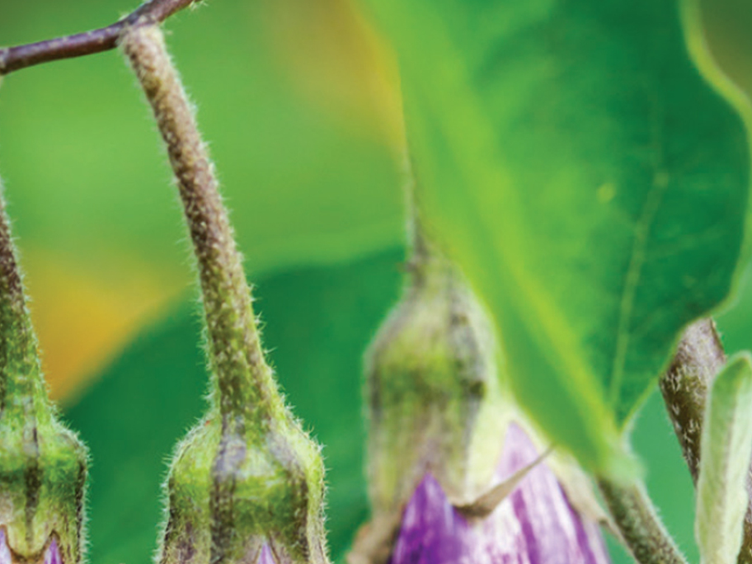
1. Give me the longest visible dimension of the fuzzy stem seen at (208, 240). [mm] Digits only.
53
2. I need the width of the fuzzy stem seen at (208, 240). [mm] Digits only.
5
3. How far does the camera sit from the fuzzy stem seen at (208, 240)? [mm] Digits only.
381
